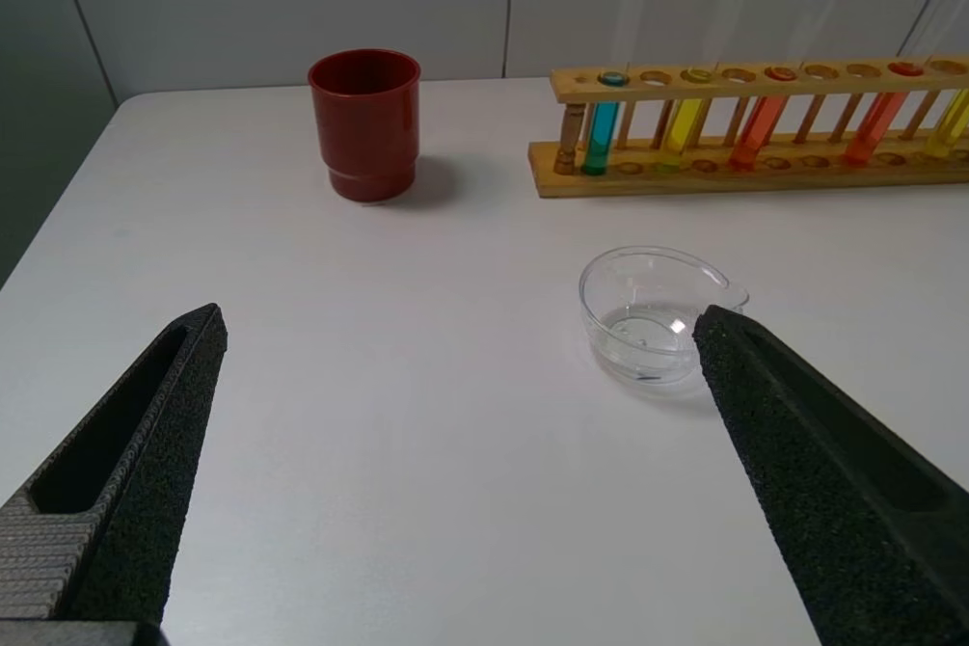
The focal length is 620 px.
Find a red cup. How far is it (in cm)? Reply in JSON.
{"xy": [363, 80], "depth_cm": 48.8}
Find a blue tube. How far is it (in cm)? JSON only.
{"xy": [606, 109], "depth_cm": 45.1}
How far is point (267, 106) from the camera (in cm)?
60.0
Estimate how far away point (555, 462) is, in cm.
32.5
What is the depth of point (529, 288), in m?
0.415
